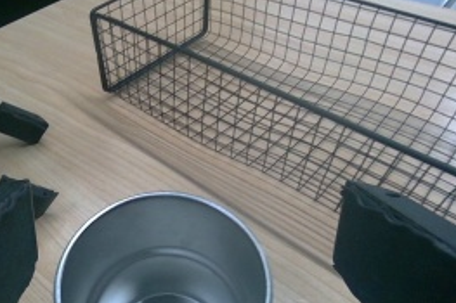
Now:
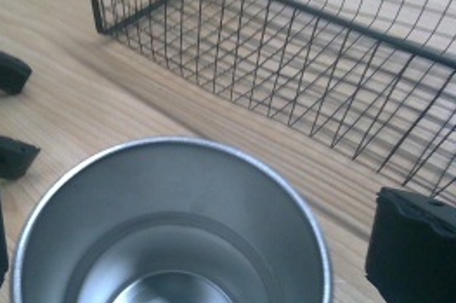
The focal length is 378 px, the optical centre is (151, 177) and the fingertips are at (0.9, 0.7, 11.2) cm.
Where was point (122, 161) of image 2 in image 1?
[129, 209]
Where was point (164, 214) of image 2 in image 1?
[160, 248]
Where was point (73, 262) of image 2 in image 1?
[92, 283]
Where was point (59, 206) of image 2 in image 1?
[83, 242]
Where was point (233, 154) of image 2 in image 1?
[208, 205]
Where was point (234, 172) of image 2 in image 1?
[210, 217]
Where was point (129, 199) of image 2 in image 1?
[134, 237]
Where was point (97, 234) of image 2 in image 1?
[110, 262]
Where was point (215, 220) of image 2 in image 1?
[198, 252]
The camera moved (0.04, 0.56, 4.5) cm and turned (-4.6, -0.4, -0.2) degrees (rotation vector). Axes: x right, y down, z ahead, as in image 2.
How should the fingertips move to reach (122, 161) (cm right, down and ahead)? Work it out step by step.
Match in image 1: (129, 209)
Lens distortion: small
With the camera's turn undone = (129, 209) rotated by (4.6, 0.4, 0.2) degrees = (132, 178)
Parallax in y = 178 - 161 = 17 px
Pixels from centre = 178 - 177 = 1 px
Depth = (focal length · move down - pixels from centre · move ahead) / parallax = (378 · 0.56 - 1 · 4.5) / 17 = (211.68 - 4.5) / 17 = 207.18 / 17 = 12.2 cm
Right of the camera = (x - centre x) · depth / focal length = (122 - 151) · 12.2 / 378 = -0.9 cm
Down from the camera = (y - centre y) · depth / focal length = (161 - 177) · 12.2 / 378 = -0.5 cm
From the fingertips = (right, down, depth) - fingertips = (-0.9, -0.5, 12.2) - (0.9, 0.7, 11.2) = (-1.8, -1.2, 1.0) cm
Would closing now pinch that exact spot? maybe
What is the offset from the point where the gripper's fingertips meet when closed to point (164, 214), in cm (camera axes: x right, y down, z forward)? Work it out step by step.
Match in image 1: (160, 248)
Lens distortion: small
With the camera's turn undone = (160, 248) rotated by (4.6, 0.4, 0.2) degrees = (162, 217)
Parallax in y = 217 - 214 = 3 px, too small to triangulate
Depth ≈ 14.3 cm
Right of the camera = (x - centre x) · depth / focal length = (164 - 151) · 14.3 / 378 = 0.5 cm
Down from the camera = (y - centre y) · depth / focal length = (214 - 177) · 14.3 / 378 = 1.4 cm
From the fingertips = (right, down, depth) - fingertips = (0.5, 1.4, 14.3) - (0.9, 0.7, 11.2) = (-0.4, 0.7, 3.1) cm
Would closing now pinch that exact spot? no
